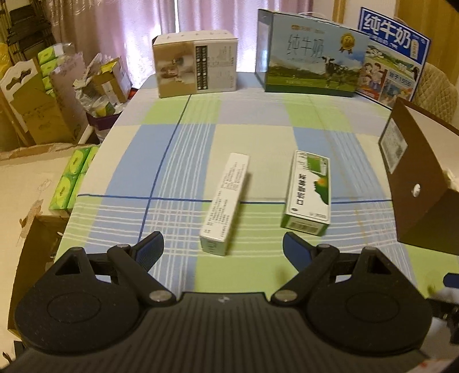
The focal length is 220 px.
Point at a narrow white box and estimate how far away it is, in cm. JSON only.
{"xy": [215, 228], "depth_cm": 20.9}
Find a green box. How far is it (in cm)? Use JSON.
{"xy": [306, 213], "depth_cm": 23.1}
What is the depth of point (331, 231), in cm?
24.6
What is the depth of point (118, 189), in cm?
28.8
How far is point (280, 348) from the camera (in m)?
0.039
